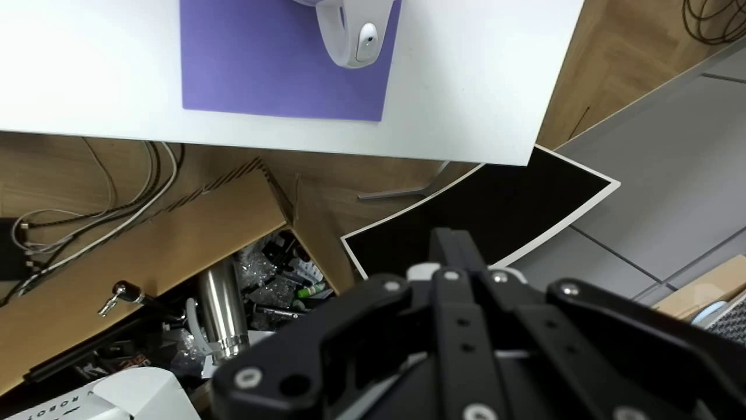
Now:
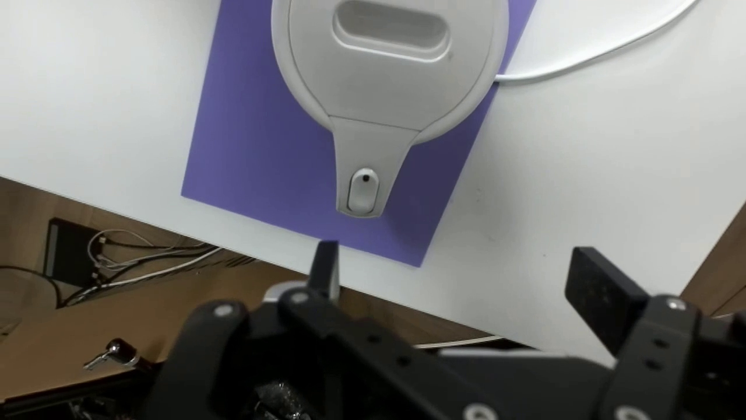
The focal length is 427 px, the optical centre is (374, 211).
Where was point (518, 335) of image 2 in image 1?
[457, 155]
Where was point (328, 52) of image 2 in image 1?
out of view
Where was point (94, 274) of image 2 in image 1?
[29, 262]
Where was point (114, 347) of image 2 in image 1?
[120, 289]
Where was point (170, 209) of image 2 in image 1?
[176, 123]
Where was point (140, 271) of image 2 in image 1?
[78, 245]
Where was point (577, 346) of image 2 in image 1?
[496, 151]
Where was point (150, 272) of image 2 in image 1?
[89, 243]
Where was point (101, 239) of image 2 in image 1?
[23, 225]
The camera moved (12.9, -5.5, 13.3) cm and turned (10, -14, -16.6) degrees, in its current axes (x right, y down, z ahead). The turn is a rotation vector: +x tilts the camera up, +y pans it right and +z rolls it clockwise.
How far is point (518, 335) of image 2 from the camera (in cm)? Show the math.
Match in image 1: (457, 155)
Lens distortion: small
Without the rotation = (457, 155) rotated by (-10, 14, 16.6) degrees = (574, 272)
Parallax in y = 272 - 335 = -63 px
Pixels from centre = 272 - 211 = 61 px
Depth = (focal length · move down - pixels from centre · move ahead) / parallax = (427 · (-5.5) - 61 · 13.3) / (-63) = (-2348.5 - 811.3) / (-63) = -3159.8 / (-63) = 50.2 cm
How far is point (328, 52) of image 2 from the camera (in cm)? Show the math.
Match in image 1: out of view, so can't triangulate
Estimated depth ≈ 21.9 cm
